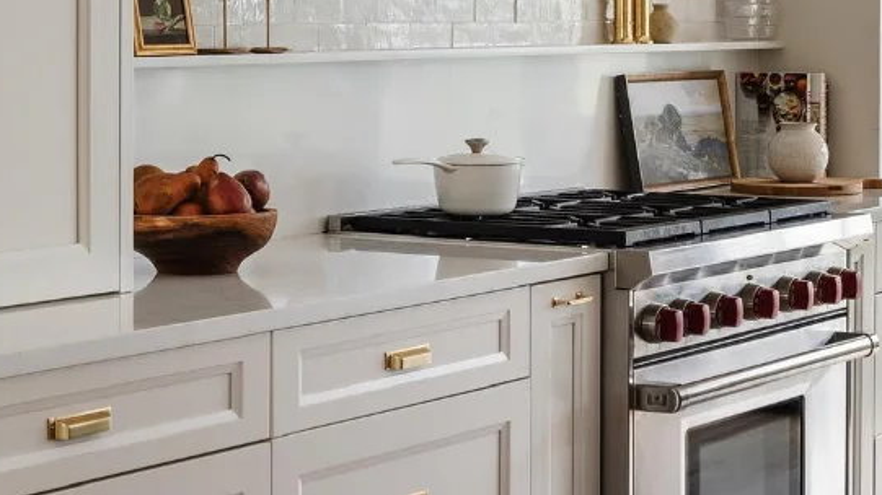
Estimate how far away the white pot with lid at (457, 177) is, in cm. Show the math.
Opposite edges: (392, 163), (523, 163)
Physical size ≈ 26.4 cm
Apparent size = 523 - 392 = 131 px
Focal length ≈ 2110 px
Distance = focal length × physical size / apparent size = 2110 × 26.4 / 131 = 425.2 cm
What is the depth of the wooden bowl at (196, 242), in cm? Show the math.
Opposite edges: (133, 247), (271, 239)
Physical size ≈ 23.3 cm
Apparent size = √((271 - 133)² + (247 - 239)²) = 138 px
Distance = focal length × physical size / apparent size = 2110 × 23.3 / 138 = 356.3 cm
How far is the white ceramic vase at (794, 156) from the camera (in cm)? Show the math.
Opposite edges: (766, 154), (828, 154)
Physical size ≈ 15.7 cm
Apparent size = 828 - 766 = 62 px
Distance = focal length × physical size / apparent size = 2110 × 15.7 / 62 = 534.3 cm
